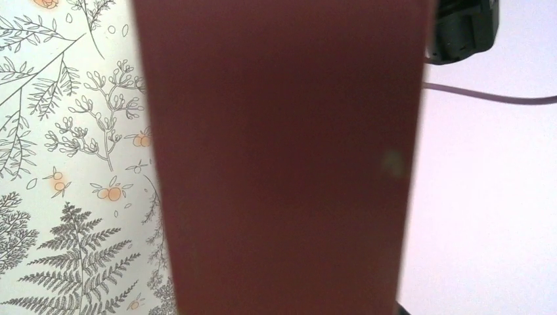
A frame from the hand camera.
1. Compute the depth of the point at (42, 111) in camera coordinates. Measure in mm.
214
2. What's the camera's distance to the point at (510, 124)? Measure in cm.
49.8
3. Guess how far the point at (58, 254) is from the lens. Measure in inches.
9.3
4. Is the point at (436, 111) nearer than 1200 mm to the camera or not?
yes
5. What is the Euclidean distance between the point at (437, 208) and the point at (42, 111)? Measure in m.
0.606
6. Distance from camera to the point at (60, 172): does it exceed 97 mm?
yes
